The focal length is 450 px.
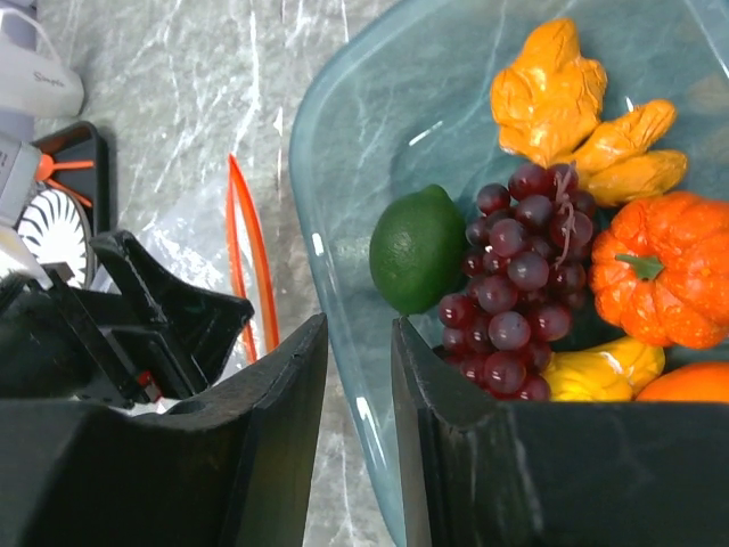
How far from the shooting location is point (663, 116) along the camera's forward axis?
24.5 centimetres

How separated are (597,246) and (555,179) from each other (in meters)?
0.043

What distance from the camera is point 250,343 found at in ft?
1.342

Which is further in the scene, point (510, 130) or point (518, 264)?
point (510, 130)

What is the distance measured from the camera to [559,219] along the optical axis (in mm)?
235

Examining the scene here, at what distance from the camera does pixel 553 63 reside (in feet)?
0.890

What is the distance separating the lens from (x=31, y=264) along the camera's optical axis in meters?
0.214

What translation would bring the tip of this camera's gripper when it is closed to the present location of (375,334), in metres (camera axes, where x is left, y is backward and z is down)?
(-0.007, -0.221, 0.034)

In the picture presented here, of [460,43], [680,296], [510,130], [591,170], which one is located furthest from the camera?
[460,43]

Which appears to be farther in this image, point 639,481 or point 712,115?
point 712,115

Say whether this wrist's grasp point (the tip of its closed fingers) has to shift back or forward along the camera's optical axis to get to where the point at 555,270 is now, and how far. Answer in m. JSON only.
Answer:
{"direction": "forward", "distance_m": 0.091}

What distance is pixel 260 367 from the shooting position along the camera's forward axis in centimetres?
9.9

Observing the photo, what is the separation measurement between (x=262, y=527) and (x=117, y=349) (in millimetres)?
205

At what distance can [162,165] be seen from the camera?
51.8 centimetres

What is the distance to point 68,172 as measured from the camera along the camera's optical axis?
62.2 centimetres

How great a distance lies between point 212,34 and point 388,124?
256 mm

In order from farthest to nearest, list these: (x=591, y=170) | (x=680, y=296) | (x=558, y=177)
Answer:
(x=591, y=170), (x=558, y=177), (x=680, y=296)

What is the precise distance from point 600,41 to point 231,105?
0.343 meters

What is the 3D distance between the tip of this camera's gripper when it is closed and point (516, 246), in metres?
0.123

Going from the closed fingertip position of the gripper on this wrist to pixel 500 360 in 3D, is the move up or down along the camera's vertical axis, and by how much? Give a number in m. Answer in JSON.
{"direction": "down", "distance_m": 0.026}

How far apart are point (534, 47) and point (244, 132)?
28.9 centimetres

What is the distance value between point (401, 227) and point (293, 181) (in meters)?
0.084

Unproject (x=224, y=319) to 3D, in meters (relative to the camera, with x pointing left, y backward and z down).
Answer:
(0.095, -0.285, 0.031)

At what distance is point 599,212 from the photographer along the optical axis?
27.8 cm

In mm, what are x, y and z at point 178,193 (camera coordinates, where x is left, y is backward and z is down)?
(220, -503, -88)

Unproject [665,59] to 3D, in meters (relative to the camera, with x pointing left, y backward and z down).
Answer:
(-0.179, -0.271, -0.129)

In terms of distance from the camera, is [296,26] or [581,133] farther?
[296,26]
